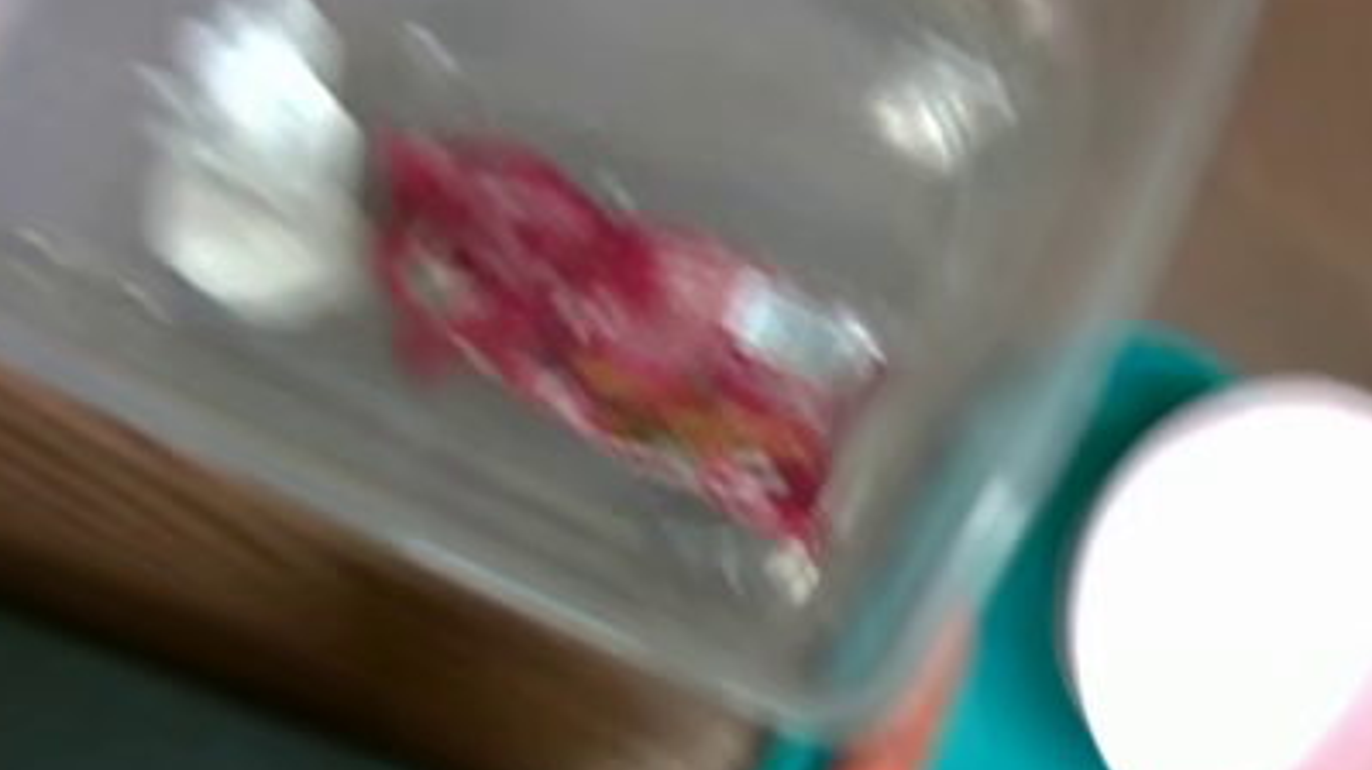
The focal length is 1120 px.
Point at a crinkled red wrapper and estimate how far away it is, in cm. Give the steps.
Pixel: (606, 311)
Endpoints: (387, 221), (836, 431)
Apparent size = √((836 − 387)² + (431 − 221)²) = 496 px
True size ≈ 11.8 cm
Depth = focal length × true size / apparent size = 1120 × 11.8 / 496 = 26.6 cm
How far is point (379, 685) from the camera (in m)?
0.287
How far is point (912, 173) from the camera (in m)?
0.304
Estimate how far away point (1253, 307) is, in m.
0.331
